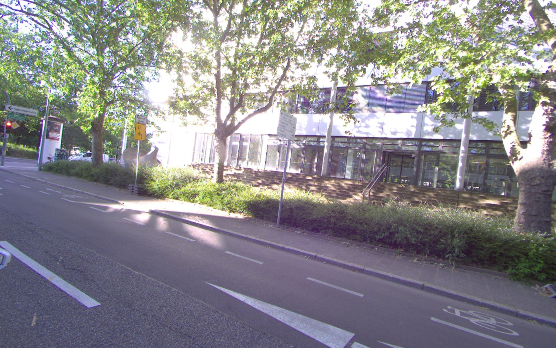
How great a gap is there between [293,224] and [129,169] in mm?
10408

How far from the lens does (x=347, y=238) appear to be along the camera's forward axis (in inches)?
330

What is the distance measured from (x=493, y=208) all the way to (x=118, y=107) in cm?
2327

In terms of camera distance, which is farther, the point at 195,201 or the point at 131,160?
the point at 131,160

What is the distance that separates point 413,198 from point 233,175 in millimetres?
11811

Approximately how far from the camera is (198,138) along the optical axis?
31.3 m

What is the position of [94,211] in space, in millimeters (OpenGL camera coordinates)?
(-5535, -851, -8581)

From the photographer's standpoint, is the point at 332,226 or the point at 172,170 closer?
the point at 332,226

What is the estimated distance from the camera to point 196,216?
9631 mm

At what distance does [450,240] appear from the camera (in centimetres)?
699

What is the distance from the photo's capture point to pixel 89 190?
42.4ft

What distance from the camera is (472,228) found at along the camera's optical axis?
683 cm

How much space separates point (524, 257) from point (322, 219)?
4.75 meters

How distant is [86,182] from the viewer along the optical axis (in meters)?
16.1

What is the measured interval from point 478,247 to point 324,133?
16904 millimetres

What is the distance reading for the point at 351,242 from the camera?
8.13 m

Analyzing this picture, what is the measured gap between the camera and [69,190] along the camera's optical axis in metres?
13.0

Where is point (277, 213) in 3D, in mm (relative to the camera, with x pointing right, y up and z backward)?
(-49, -1039, -9674)

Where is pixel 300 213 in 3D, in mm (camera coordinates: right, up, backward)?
(680, -1004, -9281)

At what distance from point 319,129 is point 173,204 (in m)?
14.4

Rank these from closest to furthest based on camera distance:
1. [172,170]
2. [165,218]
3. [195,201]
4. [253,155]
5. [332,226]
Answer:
[332,226] → [165,218] → [195,201] → [172,170] → [253,155]

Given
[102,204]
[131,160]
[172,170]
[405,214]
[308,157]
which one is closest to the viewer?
[405,214]

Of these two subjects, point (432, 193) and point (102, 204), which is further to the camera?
point (432, 193)
